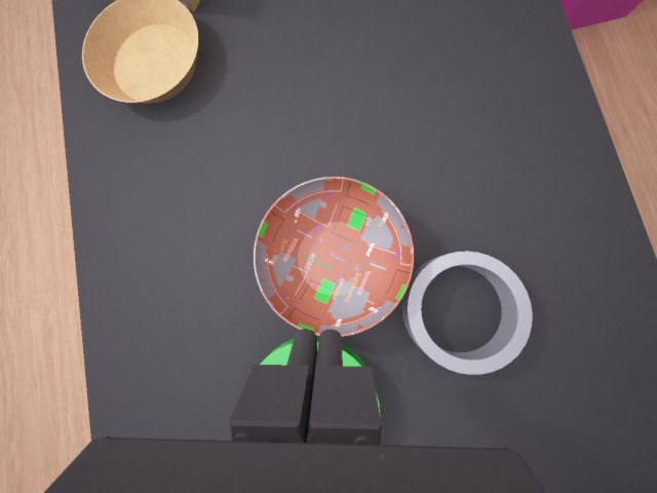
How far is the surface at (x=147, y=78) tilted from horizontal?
approx. 0°
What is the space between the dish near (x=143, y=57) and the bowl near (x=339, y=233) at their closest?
approx. 16.2 cm
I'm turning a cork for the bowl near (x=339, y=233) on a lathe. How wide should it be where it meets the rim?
approx. 12.5 cm
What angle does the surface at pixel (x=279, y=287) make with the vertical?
approx. 39°
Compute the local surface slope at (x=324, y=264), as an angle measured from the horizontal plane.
approx. 0°
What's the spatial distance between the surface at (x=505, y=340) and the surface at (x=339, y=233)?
approx. 16.4 cm
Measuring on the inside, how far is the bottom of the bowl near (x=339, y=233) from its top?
approx. 3.8 cm
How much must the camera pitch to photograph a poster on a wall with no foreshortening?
approx. 82°
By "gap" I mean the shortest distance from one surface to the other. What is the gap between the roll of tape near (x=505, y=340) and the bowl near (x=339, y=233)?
approx. 1.0 cm
